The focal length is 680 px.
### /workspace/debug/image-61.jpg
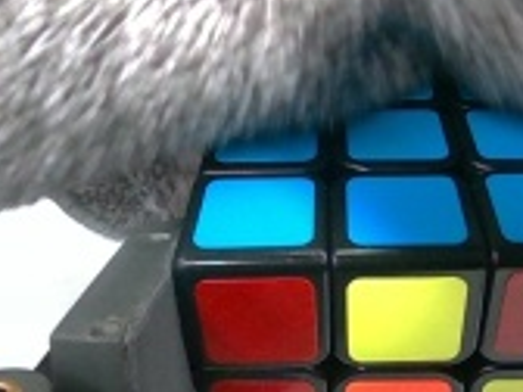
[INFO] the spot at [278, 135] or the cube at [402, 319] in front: The cube at [402, 319]
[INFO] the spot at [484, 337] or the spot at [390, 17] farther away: The spot at [390, 17]
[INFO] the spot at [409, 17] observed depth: 4.3 in
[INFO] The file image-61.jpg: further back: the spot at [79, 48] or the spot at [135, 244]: The spot at [79, 48]
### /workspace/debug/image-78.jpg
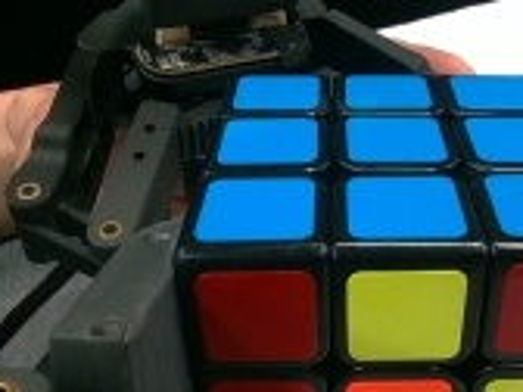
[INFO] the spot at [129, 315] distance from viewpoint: 2.4 in
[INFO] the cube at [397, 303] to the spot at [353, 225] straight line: 0.4 in
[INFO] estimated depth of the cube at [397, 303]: 2.8 in
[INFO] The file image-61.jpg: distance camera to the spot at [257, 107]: 4.0 in
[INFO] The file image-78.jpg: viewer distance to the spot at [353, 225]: 2.8 in
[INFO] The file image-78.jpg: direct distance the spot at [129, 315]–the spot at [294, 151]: 1.3 in
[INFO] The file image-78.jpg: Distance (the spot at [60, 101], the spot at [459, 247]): 5.1 in
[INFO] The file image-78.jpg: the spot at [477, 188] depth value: 3.0 in
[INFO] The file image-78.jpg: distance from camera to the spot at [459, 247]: 2.7 in
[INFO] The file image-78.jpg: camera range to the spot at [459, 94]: 3.8 in
